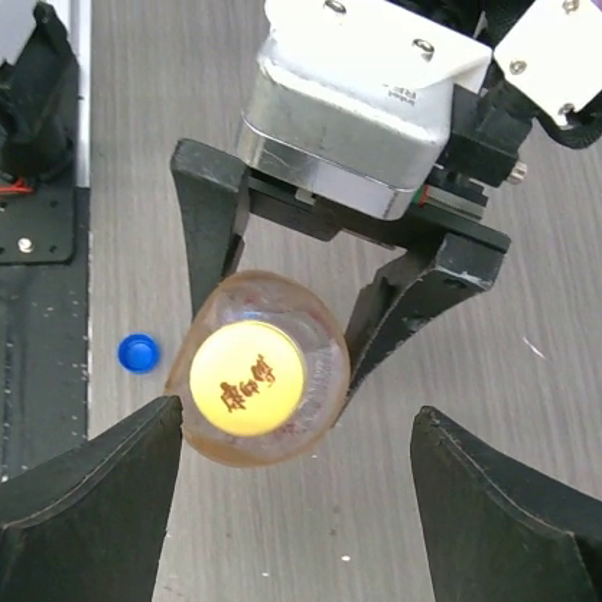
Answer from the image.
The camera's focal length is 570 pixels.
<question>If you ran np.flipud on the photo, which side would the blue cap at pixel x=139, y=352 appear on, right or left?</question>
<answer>left</answer>
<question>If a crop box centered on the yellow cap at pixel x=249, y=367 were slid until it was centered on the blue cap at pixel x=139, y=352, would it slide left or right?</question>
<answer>left</answer>
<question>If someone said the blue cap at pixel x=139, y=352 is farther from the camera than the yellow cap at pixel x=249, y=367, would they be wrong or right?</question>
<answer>right</answer>
